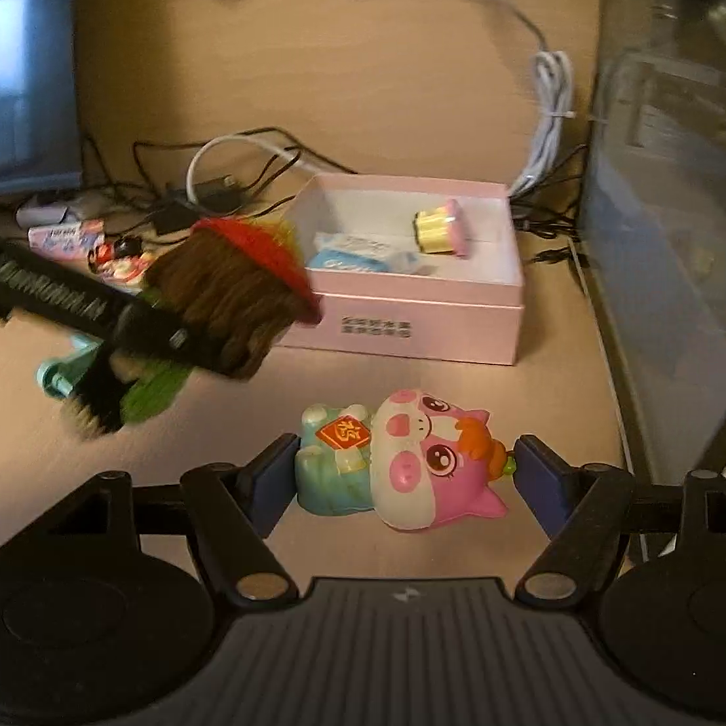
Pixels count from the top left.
> Width of the small yellow cupcake toy please. No need to be exact. Don't use digits.
five centimetres
> From where the camera stands, is the doll or the small yellow cupcake toy closer?
the doll
> I want to know how far the box is from the camera. No need to be exact. Don't use digits.
thirty-four centimetres
